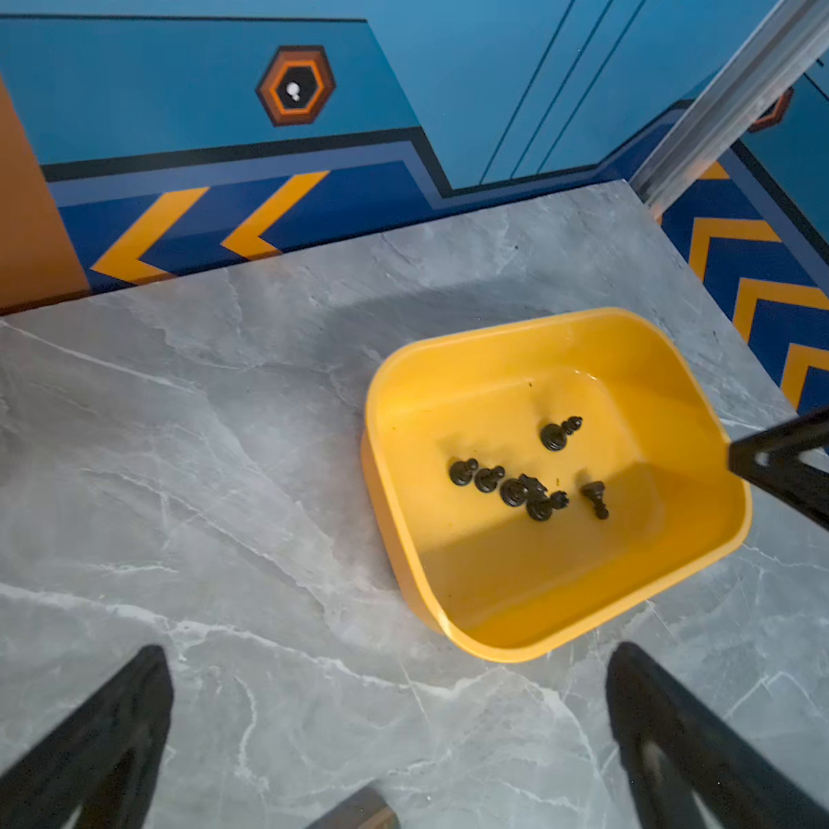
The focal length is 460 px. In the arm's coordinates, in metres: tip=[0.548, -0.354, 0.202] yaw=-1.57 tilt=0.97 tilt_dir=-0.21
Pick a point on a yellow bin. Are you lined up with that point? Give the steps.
Yellow bin: pixel (512, 582)
Where the gripper would land if it went straight down: (290, 667)
Error right in the image ≈ 0.135 m
Error up in the image ≈ 0.043 m
Image right, in the arm's axes = (cos(yaw), sin(yaw)) = (cos(-1.57), sin(-1.57)) = (0.001, -1.000)
Image up, in the arm's axes = (-sin(yaw), cos(yaw)) = (1.000, 0.001)
Move = error right × image right + error up × image up = 0.135 × (0.001, -1.000) + 0.043 × (1.000, 0.001) = (0.043, -0.135) m
Target = tip + move = (0.548, -0.354) + (0.043, -0.135) = (0.591, -0.489) m
Length of the move = √(0.043² + (-0.135)²) = 0.142 m
Lined up (within 0.02 m)? 0.142 ≥ 0.02, so no
